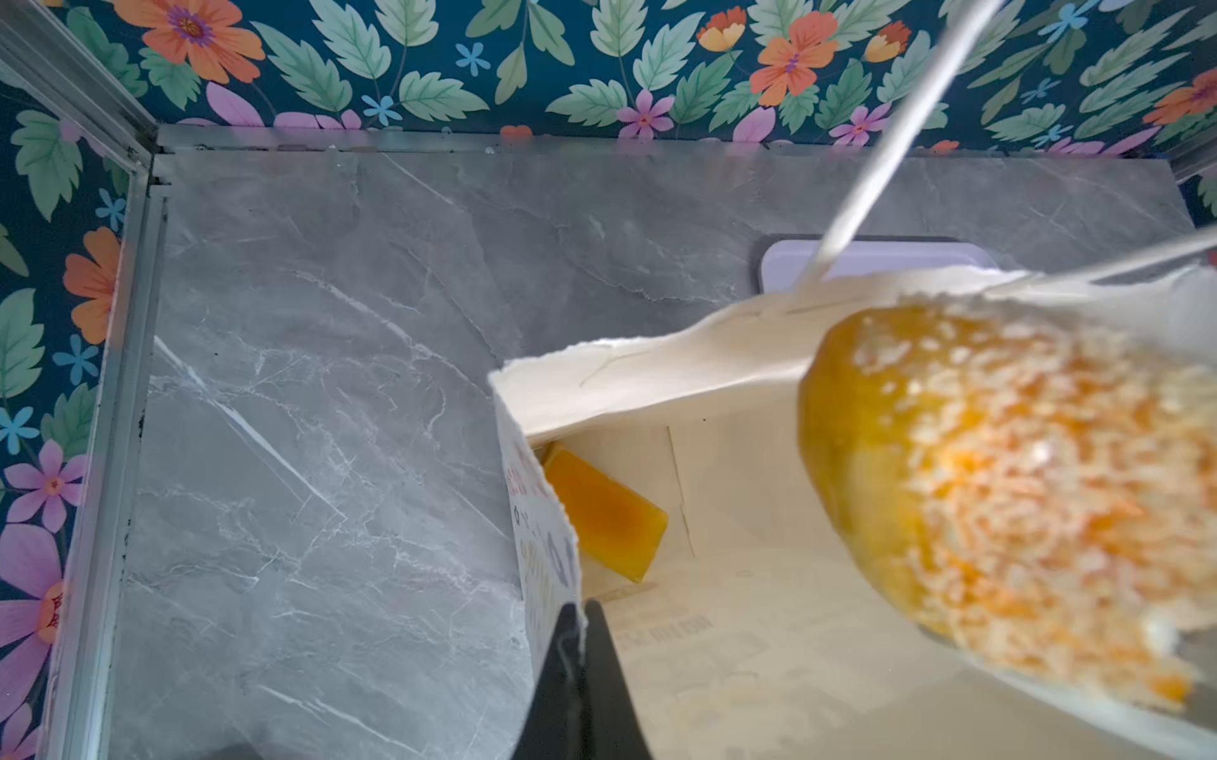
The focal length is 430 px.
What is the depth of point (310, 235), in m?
0.368
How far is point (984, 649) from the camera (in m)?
0.064
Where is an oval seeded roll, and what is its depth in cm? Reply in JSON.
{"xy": [1021, 493], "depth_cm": 5.7}
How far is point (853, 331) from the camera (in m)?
0.071
